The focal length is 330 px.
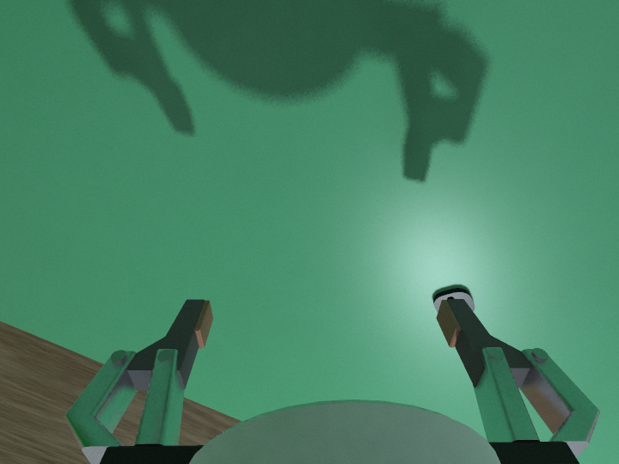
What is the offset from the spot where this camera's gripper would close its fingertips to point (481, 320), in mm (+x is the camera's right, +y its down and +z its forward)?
(100, 23, 68)

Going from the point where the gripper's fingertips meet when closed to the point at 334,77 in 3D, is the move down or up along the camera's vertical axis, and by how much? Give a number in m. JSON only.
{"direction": "up", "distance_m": 0.098}

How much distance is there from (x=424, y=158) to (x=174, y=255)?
162 millimetres

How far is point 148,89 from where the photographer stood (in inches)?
6.13

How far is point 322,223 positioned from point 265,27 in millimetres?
96

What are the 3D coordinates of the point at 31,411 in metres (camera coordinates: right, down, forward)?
(-0.391, 0.252, 0.466)

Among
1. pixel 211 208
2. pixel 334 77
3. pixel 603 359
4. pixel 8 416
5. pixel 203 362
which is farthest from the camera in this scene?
pixel 8 416

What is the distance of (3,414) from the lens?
450 millimetres

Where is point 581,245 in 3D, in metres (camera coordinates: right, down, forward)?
(0.137, 0.007, 0.167)

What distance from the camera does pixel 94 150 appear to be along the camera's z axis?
0.589 feet

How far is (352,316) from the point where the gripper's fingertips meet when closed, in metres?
0.090

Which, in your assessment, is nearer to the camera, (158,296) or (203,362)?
(158,296)

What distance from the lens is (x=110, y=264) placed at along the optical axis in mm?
231

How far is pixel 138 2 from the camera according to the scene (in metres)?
0.135

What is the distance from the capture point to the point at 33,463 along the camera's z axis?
43.2cm

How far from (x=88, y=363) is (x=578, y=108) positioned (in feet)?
2.204

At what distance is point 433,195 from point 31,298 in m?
0.315

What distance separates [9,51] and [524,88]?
0.229 meters

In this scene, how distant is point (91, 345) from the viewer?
29.8 centimetres

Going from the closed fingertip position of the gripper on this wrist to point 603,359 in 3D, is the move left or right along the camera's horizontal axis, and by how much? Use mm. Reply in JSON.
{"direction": "right", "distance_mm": 180}

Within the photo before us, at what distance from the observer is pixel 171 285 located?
0.234m

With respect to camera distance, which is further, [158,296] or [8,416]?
[8,416]

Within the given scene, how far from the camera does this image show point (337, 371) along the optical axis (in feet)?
0.860

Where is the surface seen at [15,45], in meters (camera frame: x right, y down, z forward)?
(-0.136, -0.086, 0.153)

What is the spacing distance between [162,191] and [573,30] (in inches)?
7.75

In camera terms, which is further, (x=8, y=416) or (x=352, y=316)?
(x=8, y=416)

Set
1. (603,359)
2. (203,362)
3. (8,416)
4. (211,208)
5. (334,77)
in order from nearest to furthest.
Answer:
1. (334,77)
2. (211,208)
3. (603,359)
4. (203,362)
5. (8,416)
